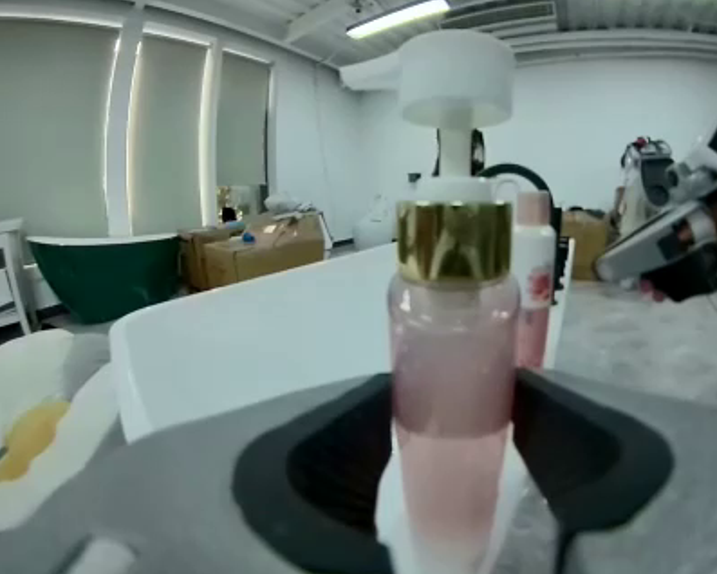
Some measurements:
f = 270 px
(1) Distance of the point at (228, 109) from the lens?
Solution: It's 2.62 meters away.
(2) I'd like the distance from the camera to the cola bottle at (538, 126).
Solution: I don't see a cola bottle.
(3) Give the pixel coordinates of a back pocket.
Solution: I can't find the back pocket in this picture.
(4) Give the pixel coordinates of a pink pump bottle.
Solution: (448, 361)
